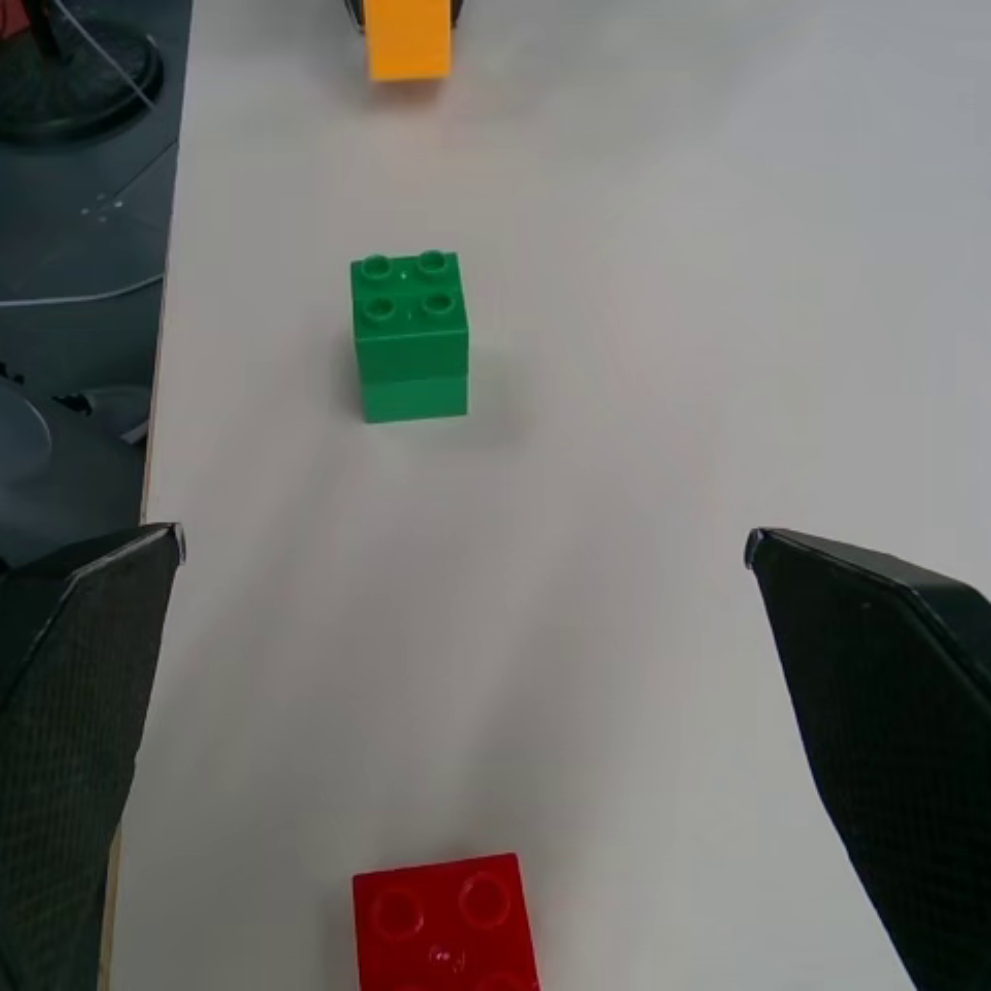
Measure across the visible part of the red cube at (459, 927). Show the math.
Physical size ≈ 2.8 cm
Edge pixels: (356, 938), (527, 921)
Apparent size = √((527 - 356)² + (938 - 921)²) = 172 px
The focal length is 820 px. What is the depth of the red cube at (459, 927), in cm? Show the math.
Depth = focal length × physical size / apparent size = 820 × 2.8 / 172 = 13.3 cm
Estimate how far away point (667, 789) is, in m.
0.175
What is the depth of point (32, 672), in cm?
6.3
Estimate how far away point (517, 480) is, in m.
0.223
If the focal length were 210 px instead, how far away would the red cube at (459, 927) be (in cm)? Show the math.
Depth = focal length × physical size / apparent size = 210 × 2.8 / 172 = 3.4 cm
